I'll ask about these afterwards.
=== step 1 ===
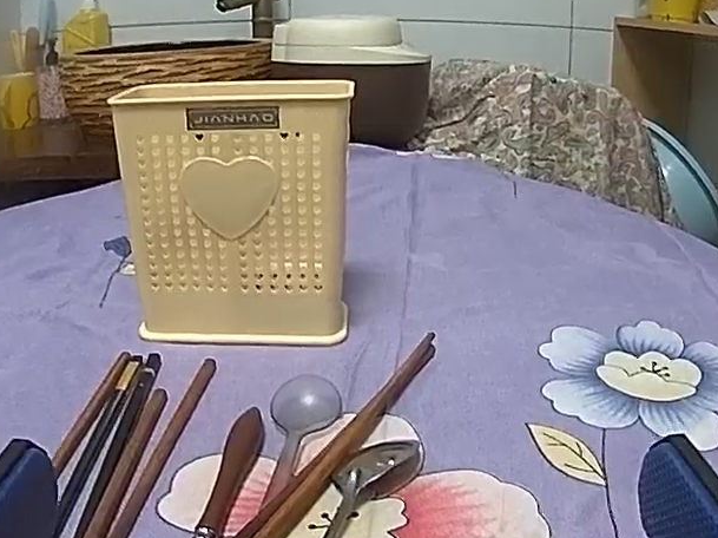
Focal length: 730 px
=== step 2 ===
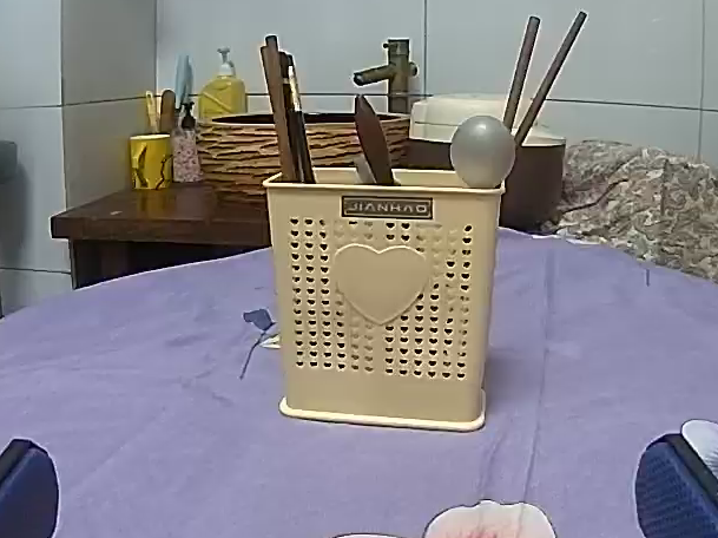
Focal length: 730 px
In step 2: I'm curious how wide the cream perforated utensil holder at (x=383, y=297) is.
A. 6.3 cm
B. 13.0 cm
B

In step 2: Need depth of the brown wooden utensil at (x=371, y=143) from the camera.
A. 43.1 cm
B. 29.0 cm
A

